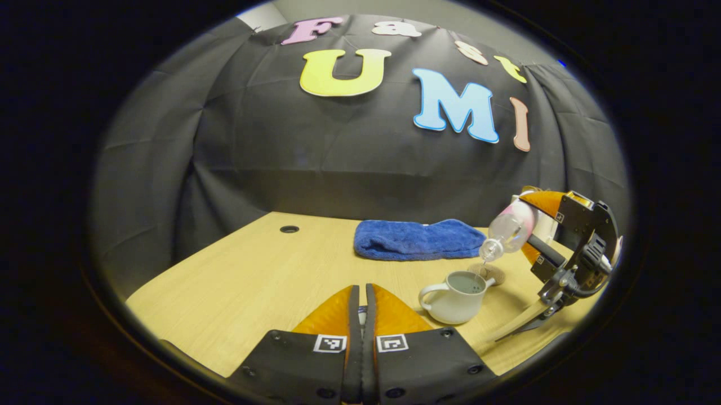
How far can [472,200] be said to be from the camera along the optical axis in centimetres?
62.4

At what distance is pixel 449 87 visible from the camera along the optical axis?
512 millimetres

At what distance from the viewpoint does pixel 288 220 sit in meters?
0.609

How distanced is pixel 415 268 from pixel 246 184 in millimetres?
669

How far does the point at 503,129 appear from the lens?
0.528m

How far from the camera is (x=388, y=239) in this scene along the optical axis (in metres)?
0.417

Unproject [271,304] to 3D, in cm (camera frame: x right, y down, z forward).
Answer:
(-13.9, 17.2, 21.7)

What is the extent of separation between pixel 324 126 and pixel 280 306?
1.973 ft

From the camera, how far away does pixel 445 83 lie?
509 mm

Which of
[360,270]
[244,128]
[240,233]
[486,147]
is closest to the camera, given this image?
[360,270]

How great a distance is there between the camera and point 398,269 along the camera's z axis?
36.1 centimetres

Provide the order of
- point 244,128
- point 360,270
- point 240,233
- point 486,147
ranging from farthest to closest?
point 486,147 > point 244,128 > point 240,233 > point 360,270

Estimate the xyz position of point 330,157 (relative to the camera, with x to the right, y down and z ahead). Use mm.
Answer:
(-105, -199, 600)

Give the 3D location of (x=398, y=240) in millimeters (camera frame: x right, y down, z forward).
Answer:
(96, 95, 442)

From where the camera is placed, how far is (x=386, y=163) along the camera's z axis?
1.992 ft

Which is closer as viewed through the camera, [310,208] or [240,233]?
[240,233]

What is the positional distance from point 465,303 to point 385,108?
0.668 metres

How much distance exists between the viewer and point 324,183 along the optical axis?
63.1cm

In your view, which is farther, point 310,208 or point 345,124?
point 310,208

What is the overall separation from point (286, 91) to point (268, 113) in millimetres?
119

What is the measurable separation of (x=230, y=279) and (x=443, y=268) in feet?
1.476

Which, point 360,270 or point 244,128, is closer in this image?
point 360,270

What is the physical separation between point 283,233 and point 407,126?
579mm
